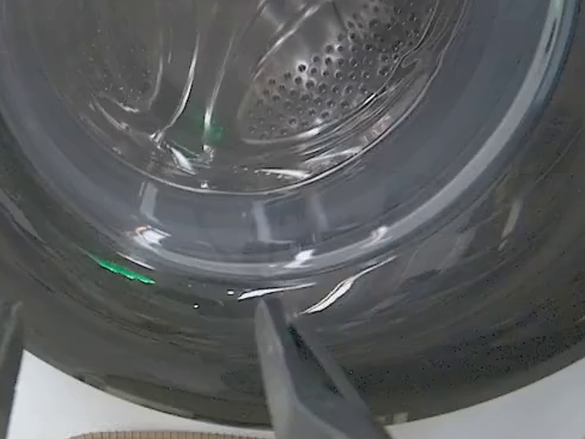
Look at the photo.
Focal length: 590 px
<question>What's the depth of the spot at (172, 177) in this frame? Answer in metres. A rough figure will do.</question>
<answer>0.41 m.</answer>
<question>Quick one: depth of the spot at (200, 229)? Answer in metres. A rough figure will do.</question>
<answer>0.41 m.</answer>
<question>How far back from the lens is the spot at (498, 89)? Answer in metres. A rough figure will do.</question>
<answer>0.37 m.</answer>
